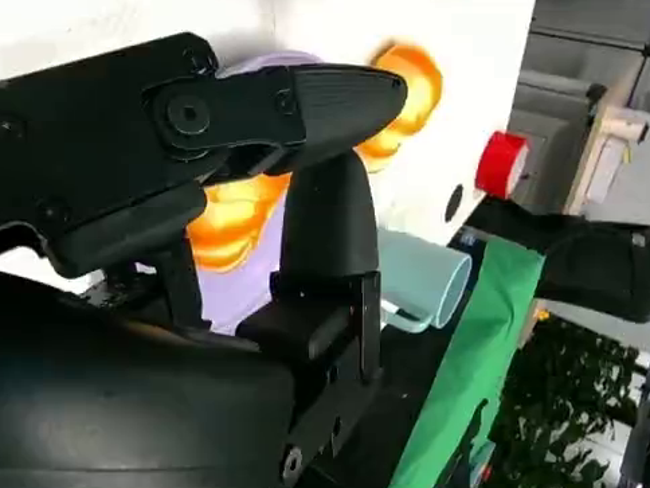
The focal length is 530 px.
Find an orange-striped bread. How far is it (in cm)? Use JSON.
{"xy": [223, 227], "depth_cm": 27.2}
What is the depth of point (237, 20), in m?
0.271
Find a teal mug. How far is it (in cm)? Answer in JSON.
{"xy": [422, 282], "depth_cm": 50.2}
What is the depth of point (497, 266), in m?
1.124
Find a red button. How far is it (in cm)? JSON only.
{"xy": [501, 166], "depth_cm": 75.8}
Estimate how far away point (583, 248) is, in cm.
132.7
